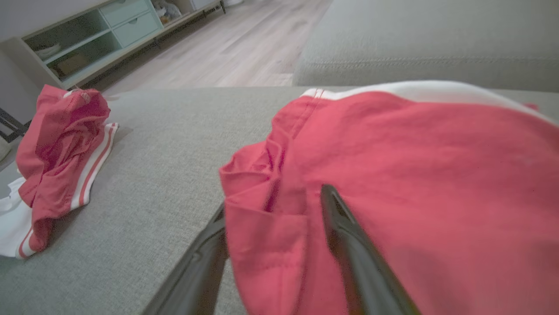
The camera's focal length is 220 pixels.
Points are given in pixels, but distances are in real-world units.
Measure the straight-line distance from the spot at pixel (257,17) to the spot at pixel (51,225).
approximately 95.6 inches
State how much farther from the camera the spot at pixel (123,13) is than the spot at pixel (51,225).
approximately 54.5 inches
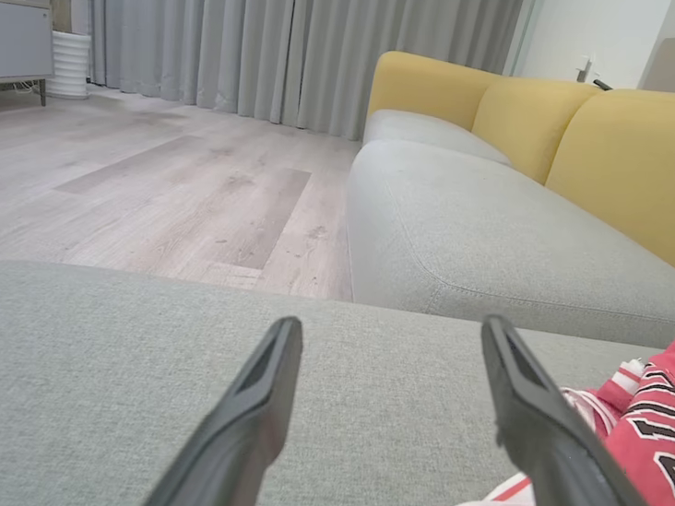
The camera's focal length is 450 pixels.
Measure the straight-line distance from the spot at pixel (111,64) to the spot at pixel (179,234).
approximately 106.7 inches
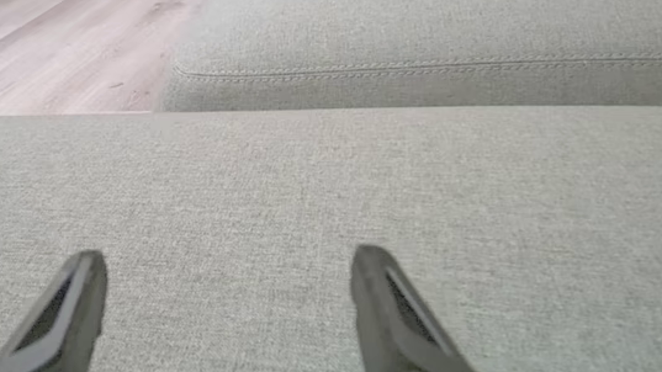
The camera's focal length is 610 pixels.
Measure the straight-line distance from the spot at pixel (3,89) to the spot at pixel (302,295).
approximately 58.0 inches
